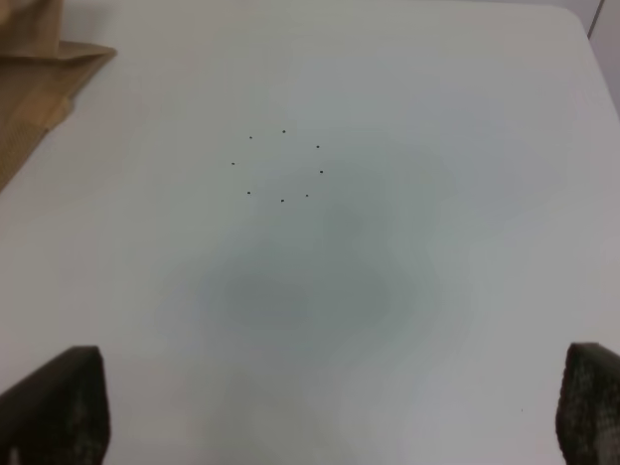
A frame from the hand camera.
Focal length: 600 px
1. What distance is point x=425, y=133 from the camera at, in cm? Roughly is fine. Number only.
55
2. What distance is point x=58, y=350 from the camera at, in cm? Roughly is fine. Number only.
40
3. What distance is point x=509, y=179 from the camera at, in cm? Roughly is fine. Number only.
51
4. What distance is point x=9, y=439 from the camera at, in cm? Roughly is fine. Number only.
9
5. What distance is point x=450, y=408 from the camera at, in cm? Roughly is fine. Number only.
38
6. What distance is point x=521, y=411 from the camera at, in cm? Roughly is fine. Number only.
38
